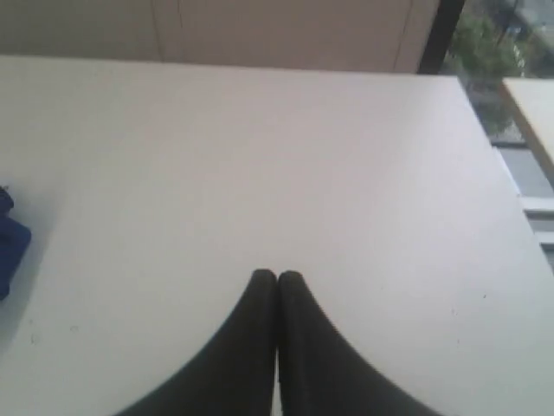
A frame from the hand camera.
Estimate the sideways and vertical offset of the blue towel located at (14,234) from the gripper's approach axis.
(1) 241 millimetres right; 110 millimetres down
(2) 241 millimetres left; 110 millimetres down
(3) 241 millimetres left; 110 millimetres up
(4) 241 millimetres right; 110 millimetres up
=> (2) 241 millimetres left; 110 millimetres down
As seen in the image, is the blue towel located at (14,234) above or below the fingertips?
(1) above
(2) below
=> (1) above
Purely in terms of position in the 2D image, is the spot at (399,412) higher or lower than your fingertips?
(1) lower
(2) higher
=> (1) lower
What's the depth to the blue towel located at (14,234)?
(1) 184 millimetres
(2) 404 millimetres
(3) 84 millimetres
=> (2) 404 millimetres
